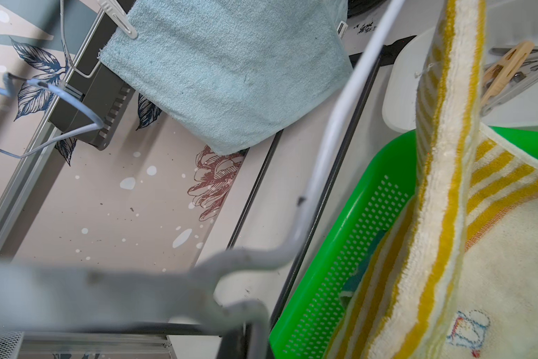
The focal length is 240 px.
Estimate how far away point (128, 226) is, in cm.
58.8
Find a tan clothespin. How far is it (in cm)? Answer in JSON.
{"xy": [499, 74], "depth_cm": 29.0}
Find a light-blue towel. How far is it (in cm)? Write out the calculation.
Position in the image: (236, 57)
Opposite edges: (105, 65), (350, 65)
Size in the image = 350 − 105 = 245 px
Actual size ≈ 38.2 cm
Depth = focal length × actual size ÷ size in the image = 240 × 38.2 ÷ 245 = 37.4 cm
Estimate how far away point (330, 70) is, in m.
0.397
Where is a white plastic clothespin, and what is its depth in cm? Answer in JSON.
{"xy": [108, 1], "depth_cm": 29.5}
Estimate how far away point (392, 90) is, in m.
0.349
